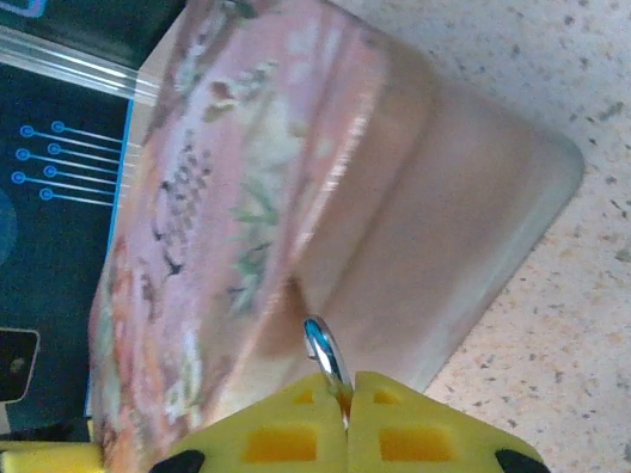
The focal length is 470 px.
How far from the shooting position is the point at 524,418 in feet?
0.476

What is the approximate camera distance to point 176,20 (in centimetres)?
61.2

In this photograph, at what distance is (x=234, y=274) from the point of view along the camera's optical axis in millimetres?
134

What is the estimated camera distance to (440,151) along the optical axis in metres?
0.107

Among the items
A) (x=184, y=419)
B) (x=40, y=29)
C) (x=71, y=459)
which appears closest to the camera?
(x=184, y=419)

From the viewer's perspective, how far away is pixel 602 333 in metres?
0.129

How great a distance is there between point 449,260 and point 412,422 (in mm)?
69

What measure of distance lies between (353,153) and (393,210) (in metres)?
0.021

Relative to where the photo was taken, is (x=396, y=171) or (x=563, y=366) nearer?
(x=396, y=171)

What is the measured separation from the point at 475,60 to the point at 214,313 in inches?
5.46

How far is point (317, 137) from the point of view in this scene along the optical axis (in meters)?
0.107

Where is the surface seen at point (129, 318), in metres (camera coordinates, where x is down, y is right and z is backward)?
(0.039, -0.088, -0.227)

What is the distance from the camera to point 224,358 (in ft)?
0.435

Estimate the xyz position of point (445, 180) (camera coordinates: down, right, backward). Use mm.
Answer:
(-14, 32, -113)

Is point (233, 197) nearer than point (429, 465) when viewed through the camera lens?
No

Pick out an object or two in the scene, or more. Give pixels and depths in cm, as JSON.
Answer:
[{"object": "pink tin box", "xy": [317, 161], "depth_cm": 10.6}, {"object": "padlock", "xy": [320, 346], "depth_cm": 8.9}]

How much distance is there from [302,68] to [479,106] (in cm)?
4.5

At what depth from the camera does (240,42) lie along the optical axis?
157 millimetres
